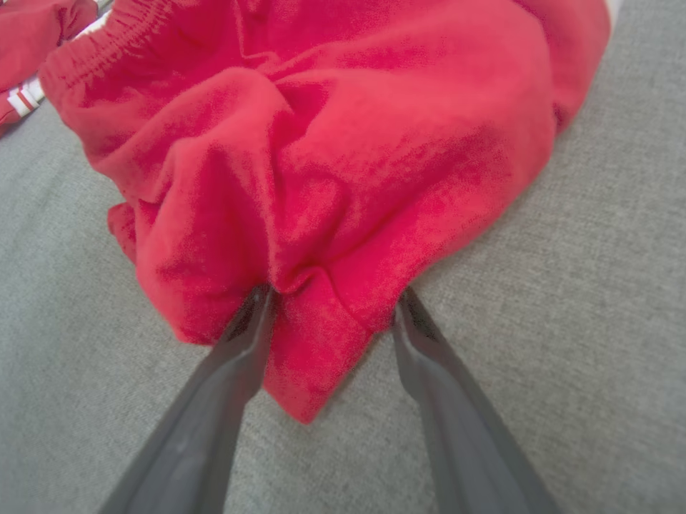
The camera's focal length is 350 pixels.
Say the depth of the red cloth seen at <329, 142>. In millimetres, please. 77
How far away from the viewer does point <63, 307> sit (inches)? 5.9
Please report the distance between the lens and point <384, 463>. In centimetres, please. 8.5
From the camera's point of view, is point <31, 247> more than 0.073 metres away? Yes.
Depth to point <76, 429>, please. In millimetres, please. 123
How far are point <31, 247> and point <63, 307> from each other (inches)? 2.3
